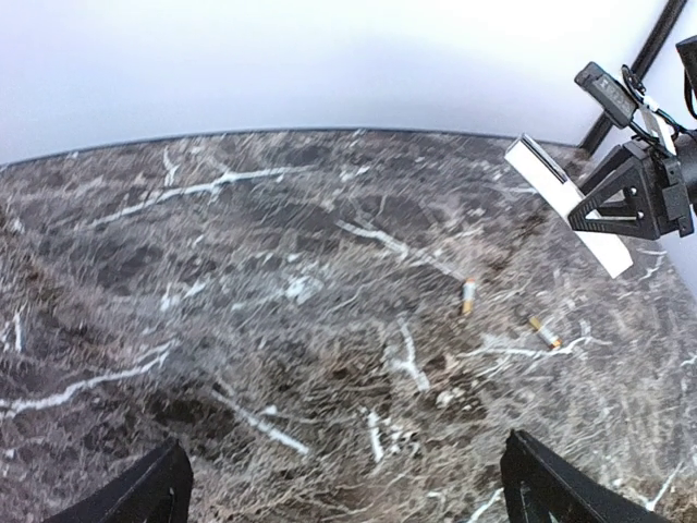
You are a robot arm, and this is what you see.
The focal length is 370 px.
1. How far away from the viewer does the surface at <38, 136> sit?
36.5 cm
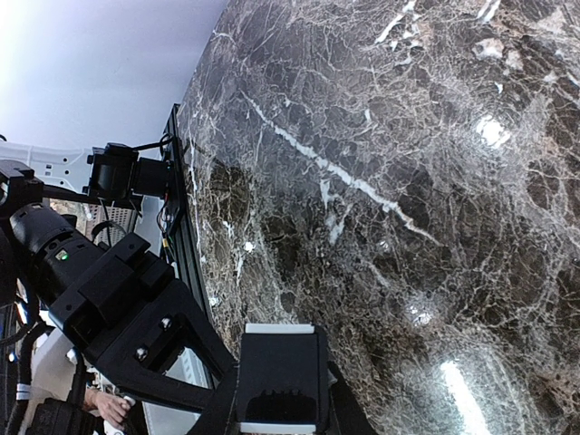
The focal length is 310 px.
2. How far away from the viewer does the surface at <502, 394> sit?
9.1 cm
